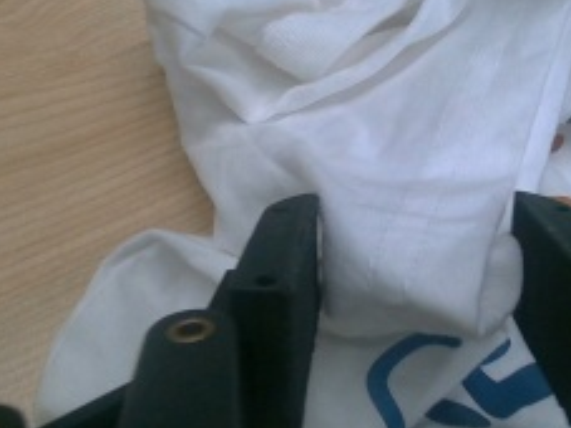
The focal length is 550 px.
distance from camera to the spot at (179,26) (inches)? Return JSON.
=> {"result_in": 5.1}
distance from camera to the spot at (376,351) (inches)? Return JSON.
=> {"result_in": 4.1}
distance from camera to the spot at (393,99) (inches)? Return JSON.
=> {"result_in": 4.4}
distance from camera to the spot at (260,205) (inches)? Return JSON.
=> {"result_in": 4.6}
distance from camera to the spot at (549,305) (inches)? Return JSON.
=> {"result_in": 3.1}
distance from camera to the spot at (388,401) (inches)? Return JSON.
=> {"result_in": 3.9}
